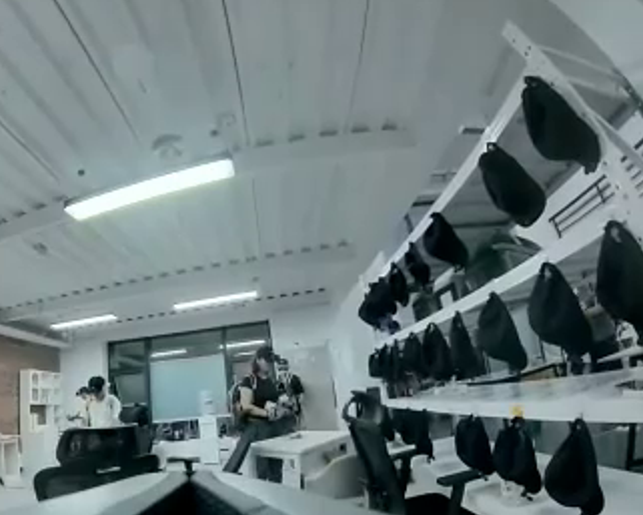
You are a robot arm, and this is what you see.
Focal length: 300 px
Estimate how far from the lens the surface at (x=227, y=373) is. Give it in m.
4.11 m
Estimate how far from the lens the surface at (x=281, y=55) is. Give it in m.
1.67 m
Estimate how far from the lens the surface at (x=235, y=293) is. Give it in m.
4.05 m
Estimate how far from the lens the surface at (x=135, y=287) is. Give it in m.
3.53 m
